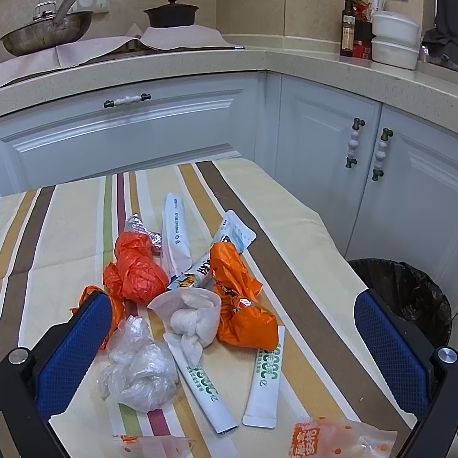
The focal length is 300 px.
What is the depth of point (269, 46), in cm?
89.7
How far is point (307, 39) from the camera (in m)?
0.868
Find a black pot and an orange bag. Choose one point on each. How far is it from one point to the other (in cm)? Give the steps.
Black pot: at (170, 15), depth: about 79.9 cm
Orange bag: at (247, 324), depth: about 20.0 cm
Difference across the image: about 75.6 cm
Depth difference = 79.9 - 20.0 = 59.9 cm
Total distance = sqrt(difference across the image^2 + depth difference^2) = sqrt(75.6^2 + 59.9^2) = 96.5 cm
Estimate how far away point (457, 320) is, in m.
0.464
